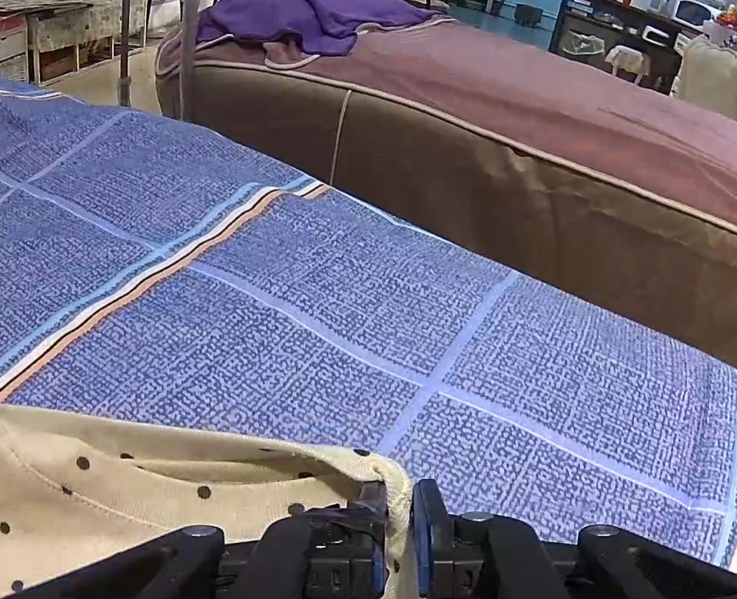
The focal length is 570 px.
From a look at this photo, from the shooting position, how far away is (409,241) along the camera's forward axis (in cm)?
34.8

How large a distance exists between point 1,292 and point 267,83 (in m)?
0.546

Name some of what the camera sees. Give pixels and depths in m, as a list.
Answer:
- cream polka-dot garment (17, 509): 0.147 m
- blue plaid bedspread (324, 278): 0.303 m
- brown bed (555, 155): 0.666 m

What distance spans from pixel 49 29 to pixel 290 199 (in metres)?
2.913

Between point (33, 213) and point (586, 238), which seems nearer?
point (33, 213)

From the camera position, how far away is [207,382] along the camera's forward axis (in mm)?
241

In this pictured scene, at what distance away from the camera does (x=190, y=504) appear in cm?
16.3

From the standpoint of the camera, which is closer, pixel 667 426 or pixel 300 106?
pixel 667 426

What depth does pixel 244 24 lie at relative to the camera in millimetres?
773

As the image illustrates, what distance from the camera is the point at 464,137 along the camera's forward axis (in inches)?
26.71

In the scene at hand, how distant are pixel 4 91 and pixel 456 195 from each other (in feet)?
1.739

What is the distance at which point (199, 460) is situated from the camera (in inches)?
6.85

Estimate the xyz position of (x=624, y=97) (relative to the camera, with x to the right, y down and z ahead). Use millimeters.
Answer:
(439, -363, 891)

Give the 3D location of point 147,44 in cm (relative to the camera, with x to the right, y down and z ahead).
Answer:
(-139.6, -162.1, 318.6)

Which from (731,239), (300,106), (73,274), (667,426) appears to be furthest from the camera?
(300,106)

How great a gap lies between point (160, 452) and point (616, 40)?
460.9 cm

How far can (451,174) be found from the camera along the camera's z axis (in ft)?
2.297

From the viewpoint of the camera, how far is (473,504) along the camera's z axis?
209 mm
